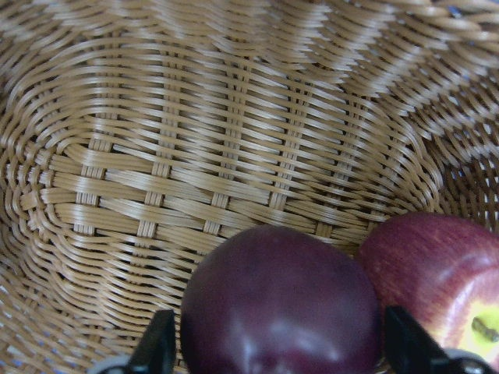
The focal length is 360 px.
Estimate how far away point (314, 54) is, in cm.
17.8
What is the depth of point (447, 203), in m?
0.22
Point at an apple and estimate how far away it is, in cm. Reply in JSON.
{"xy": [276, 301], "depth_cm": 12.2}
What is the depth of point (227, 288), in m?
0.13
